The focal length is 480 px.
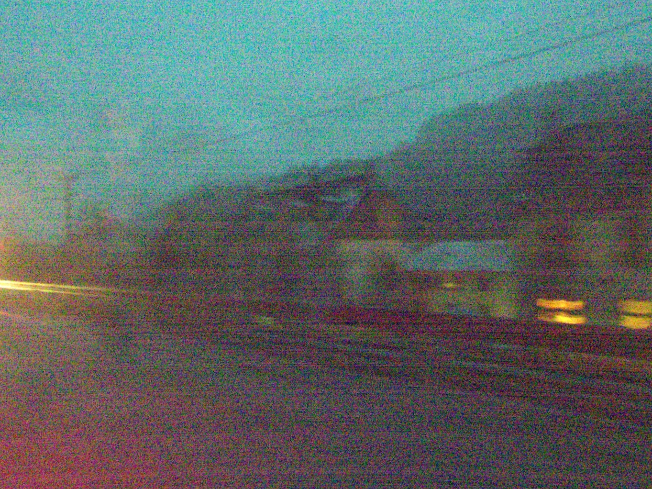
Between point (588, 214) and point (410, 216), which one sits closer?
point (588, 214)

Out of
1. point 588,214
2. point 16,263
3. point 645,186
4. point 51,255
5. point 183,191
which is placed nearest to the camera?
point 645,186

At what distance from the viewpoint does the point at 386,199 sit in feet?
119

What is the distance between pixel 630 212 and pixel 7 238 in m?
80.7

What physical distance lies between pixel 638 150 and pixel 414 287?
11918mm

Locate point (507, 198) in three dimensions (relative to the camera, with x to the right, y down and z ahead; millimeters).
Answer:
(8948, -2192, 23255)

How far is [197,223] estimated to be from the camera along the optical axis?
32.5 meters

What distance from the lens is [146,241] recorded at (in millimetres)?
37819

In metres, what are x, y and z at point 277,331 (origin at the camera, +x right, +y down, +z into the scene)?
(-2.49, 4.36, 24.69)

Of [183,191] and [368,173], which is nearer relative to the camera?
[183,191]

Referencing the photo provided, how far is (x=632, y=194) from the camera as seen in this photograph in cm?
1926

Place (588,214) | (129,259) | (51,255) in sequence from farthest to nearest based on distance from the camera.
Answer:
(51,255)
(129,259)
(588,214)

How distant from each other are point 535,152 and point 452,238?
9797 millimetres

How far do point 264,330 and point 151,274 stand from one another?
46.9 feet

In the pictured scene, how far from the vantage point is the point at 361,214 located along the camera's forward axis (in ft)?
112

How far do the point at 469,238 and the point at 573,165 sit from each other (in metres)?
7.18

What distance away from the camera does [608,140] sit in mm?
22659

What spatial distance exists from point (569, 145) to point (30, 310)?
22.3 metres

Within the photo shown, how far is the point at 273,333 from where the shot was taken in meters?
21.5

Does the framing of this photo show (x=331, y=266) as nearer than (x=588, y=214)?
No

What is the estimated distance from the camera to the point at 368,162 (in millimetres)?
35697

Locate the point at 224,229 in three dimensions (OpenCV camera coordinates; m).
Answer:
(-7.77, -1.07, 36.97)

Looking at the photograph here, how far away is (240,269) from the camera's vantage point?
133 feet
